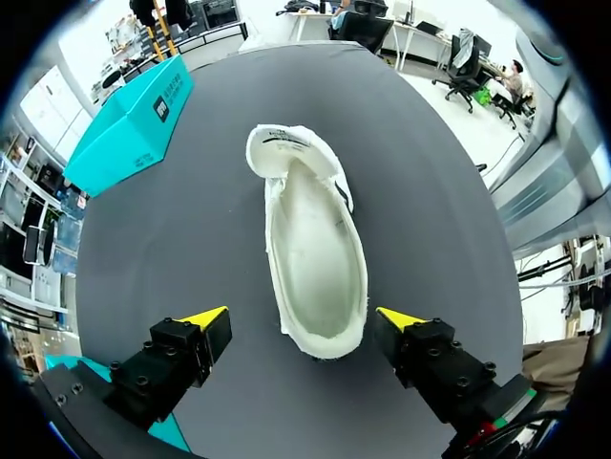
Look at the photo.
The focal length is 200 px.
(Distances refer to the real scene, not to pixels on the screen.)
Estimate the distance that separates the spot at [389, 83] and the spot at [438, 207].
39.9 cm
The spot at [255, 199] from the spot at [374, 170], distance?
19.0 cm
How far apart, point to point, are the spot at [397, 305] and the spot at [347, 105]?
38.8 cm
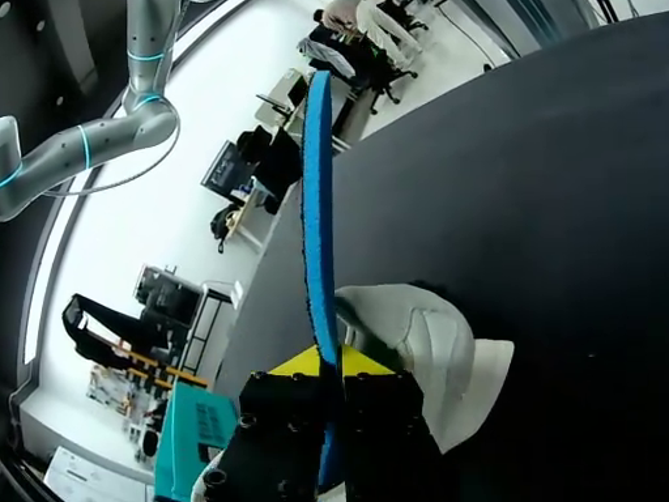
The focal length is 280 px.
Estimate the distance that separates the spot at [222, 309] and the spot at [485, 94].
304.4 cm
The thin blue insole located at [318, 207] from the spot at [141, 371], distance?
281.5 cm
How far apart, point to point, are the spot at [200, 369] and the spot at [124, 147]?
292.4 cm
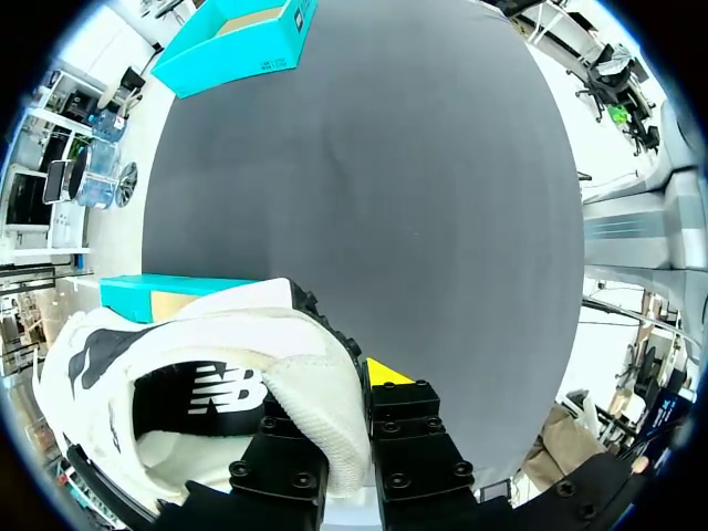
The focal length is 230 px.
Estimate the distance that separates the spot at [156, 225] and the white sneaker located at [188, 333].
43.9 cm
The spot at [443, 116] from the spot at [241, 87], distance?
39.8 cm
How far apart, point to point, are the spot at [526, 297] and the spot at [427, 135]?
33.6 cm
